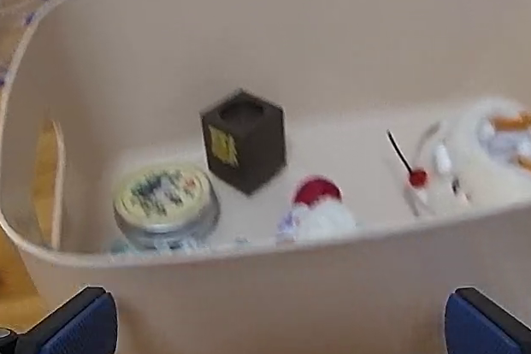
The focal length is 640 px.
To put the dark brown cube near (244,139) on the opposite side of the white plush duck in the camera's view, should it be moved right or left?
right

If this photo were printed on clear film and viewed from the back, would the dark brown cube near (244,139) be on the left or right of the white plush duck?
right

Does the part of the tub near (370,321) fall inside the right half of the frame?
yes

